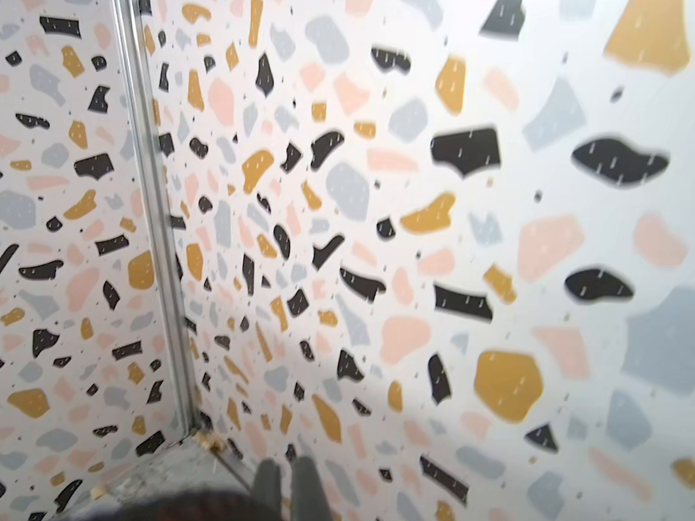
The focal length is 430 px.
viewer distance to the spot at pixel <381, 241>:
17.2 inches
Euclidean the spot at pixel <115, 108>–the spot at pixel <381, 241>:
19.6 inches
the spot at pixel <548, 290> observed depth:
13.7 inches
